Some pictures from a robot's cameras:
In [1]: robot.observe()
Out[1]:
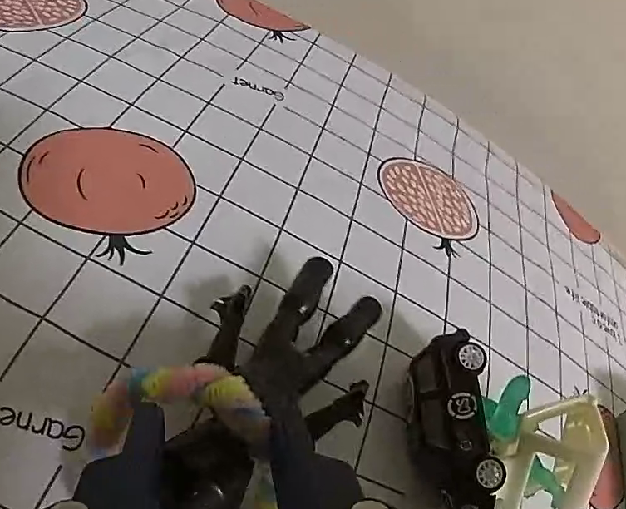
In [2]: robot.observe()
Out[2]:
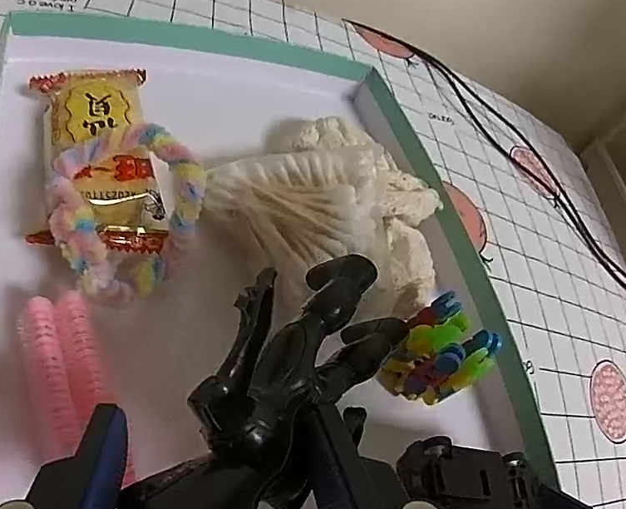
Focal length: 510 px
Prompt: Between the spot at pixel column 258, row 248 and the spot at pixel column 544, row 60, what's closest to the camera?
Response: spot at pixel column 258, row 248

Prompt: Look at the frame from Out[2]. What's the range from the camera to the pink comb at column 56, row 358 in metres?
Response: 0.136

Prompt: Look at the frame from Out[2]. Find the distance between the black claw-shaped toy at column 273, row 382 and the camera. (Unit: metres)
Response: 0.113

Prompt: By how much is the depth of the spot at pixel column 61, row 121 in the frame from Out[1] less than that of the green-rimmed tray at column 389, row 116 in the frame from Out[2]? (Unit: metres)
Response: 0.115

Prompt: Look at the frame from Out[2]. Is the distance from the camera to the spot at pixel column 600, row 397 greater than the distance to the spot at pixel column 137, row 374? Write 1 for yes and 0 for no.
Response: 1

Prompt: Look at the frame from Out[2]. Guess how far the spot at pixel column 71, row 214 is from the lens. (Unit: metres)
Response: 0.149

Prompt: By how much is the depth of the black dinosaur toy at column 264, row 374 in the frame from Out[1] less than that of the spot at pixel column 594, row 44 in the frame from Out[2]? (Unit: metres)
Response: 0.354

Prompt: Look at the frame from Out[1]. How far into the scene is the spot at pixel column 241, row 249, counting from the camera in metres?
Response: 0.198

